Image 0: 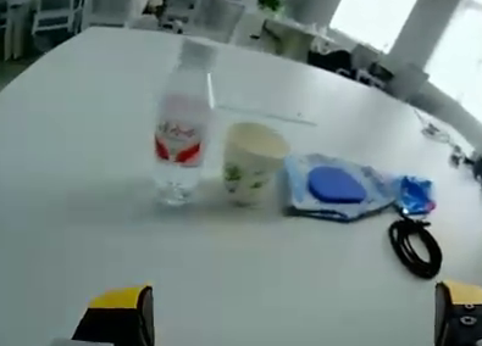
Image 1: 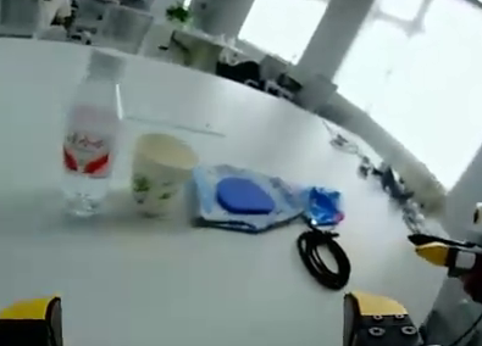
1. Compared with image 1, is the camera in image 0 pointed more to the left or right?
left
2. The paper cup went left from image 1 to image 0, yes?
no
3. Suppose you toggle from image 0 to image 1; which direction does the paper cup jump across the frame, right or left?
left
